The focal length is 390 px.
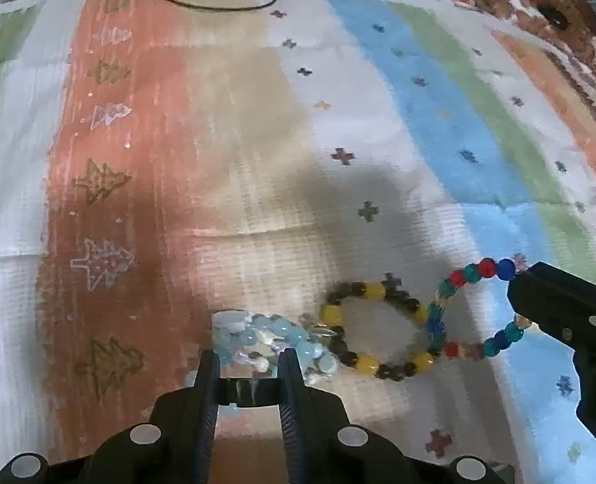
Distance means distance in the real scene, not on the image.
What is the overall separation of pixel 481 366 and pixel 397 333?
0.071 m

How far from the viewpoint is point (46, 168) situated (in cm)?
24.4

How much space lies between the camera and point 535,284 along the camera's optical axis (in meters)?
0.141

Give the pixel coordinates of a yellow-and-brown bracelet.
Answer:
(375, 328)

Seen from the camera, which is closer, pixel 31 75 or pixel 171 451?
pixel 171 451

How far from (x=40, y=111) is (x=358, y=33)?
369 millimetres

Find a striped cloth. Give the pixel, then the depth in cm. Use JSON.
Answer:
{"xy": [127, 154], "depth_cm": 26.9}

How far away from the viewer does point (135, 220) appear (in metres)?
0.244

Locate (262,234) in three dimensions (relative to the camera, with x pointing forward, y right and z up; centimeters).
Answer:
(26.3, -2.4, 0.5)

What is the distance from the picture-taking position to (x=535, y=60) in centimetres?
59.4

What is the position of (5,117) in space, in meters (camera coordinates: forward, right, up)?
(0.261, -0.252, 0.117)

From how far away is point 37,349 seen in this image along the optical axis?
0.601 feet

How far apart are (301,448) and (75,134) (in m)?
0.291

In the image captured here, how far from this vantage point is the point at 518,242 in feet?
1.043

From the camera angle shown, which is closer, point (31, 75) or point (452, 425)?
point (452, 425)

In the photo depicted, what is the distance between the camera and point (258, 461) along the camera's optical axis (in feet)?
0.621

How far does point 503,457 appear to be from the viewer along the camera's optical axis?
0.708 ft

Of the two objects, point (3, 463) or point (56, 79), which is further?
point (56, 79)

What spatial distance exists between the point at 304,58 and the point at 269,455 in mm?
362
